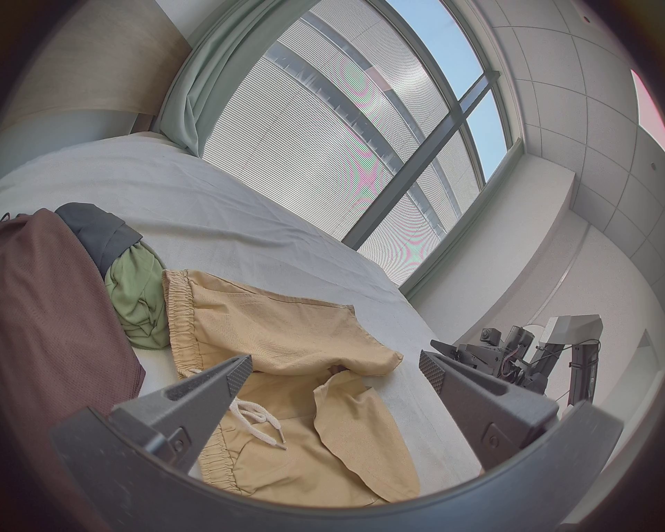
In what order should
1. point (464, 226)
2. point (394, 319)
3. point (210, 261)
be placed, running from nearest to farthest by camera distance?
point (210, 261) → point (394, 319) → point (464, 226)

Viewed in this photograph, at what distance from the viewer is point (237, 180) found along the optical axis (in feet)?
2.826

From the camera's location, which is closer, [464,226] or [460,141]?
[460,141]

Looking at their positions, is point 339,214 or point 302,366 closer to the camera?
point 302,366

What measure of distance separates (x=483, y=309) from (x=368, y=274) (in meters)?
1.444

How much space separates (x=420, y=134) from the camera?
1.217 meters

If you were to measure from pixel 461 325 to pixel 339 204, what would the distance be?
1.723 m

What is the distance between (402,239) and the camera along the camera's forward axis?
1684 millimetres

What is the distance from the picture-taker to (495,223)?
1582 mm

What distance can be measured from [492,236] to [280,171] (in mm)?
2210

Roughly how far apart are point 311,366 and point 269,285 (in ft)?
0.710

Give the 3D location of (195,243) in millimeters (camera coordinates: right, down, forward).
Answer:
(-277, -47, 311)

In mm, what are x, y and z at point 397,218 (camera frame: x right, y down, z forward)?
(578, -426, 1518)

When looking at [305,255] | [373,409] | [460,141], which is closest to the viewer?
[373,409]

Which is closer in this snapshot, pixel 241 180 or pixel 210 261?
pixel 210 261

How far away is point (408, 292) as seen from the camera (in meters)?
2.006

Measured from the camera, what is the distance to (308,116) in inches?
34.48

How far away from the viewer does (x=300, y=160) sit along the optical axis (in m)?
1.032

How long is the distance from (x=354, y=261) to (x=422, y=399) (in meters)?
0.861

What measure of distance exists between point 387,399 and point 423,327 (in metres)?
0.803

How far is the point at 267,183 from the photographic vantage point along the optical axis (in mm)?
1039

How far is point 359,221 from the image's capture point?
4.964 feet

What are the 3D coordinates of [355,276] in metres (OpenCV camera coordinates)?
(0.119, 0.048, 0.895)
